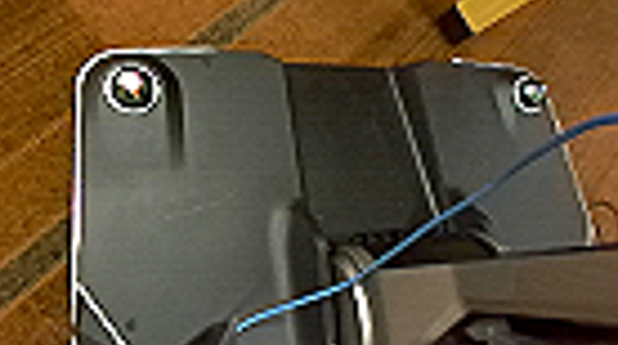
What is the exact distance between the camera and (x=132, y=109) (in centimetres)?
41.2

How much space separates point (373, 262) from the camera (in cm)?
36.8

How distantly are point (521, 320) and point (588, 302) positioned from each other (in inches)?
2.13

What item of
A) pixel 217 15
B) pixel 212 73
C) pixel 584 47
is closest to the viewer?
pixel 212 73

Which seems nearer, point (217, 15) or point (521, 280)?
point (521, 280)

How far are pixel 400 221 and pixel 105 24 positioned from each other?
554mm

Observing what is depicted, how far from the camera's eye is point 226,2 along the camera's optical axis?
0.780m

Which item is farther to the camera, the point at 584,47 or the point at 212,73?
the point at 584,47

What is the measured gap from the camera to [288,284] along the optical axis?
41.1 cm

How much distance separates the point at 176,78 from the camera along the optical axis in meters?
0.442

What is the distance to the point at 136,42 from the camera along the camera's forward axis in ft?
2.237

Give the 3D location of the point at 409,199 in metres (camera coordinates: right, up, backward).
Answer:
(0.129, -0.035, -0.528)

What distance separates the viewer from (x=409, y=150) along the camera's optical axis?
554mm

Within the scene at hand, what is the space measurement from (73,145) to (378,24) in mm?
720

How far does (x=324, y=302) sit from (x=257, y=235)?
0.318 feet

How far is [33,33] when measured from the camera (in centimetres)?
68.5

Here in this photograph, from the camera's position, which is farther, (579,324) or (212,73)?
(212,73)

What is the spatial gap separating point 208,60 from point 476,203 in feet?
1.252

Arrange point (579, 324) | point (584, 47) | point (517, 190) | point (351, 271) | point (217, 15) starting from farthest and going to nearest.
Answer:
point (584, 47) > point (217, 15) > point (517, 190) > point (351, 271) > point (579, 324)

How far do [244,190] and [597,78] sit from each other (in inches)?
40.96

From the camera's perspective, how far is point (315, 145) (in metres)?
0.502

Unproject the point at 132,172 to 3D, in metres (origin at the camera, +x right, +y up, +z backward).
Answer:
(-0.178, 0.000, -0.403)

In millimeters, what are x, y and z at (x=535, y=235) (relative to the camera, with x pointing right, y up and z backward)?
(308, -86, -567)
